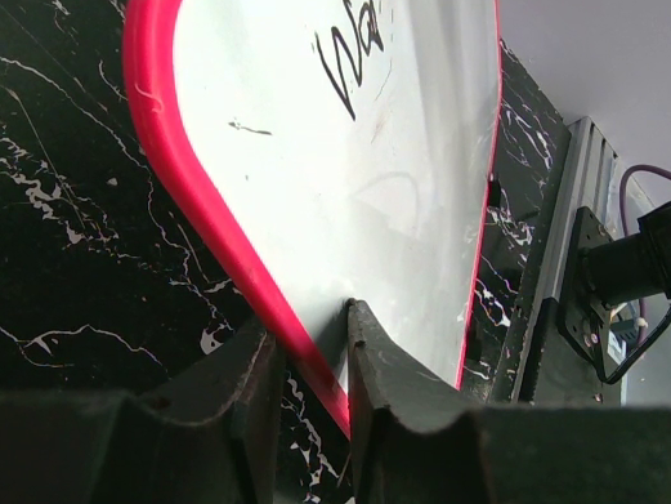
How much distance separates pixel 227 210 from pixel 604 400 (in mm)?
493

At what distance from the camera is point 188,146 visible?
0.080 metres

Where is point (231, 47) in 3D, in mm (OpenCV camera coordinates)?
(-19, -38, 92)

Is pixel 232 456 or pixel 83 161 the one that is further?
pixel 83 161

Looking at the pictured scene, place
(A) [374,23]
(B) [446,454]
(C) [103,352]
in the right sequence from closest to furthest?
(B) [446,454] → (A) [374,23] → (C) [103,352]

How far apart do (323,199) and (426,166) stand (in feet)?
0.367

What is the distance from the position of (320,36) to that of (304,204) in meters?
0.043

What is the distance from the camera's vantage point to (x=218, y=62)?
8.8 centimetres

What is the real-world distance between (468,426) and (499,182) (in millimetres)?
503

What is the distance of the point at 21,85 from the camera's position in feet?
0.790

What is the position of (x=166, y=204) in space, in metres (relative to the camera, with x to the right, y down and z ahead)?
(-0.092, -0.026, 0.270)

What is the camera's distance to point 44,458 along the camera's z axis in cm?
3.2

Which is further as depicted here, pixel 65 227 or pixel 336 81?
pixel 65 227

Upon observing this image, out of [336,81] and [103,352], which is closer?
[336,81]

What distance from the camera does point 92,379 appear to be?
0.711 ft

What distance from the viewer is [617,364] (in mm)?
515

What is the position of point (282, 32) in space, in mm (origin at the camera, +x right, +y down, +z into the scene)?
(-12, -48, 109)

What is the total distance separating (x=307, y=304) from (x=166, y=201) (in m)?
0.173

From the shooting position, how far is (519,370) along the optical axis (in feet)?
1.376

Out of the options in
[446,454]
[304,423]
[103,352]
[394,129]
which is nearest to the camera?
[446,454]

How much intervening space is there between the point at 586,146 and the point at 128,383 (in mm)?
666

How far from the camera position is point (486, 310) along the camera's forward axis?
1.371 ft

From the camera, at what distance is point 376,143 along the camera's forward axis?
169 millimetres
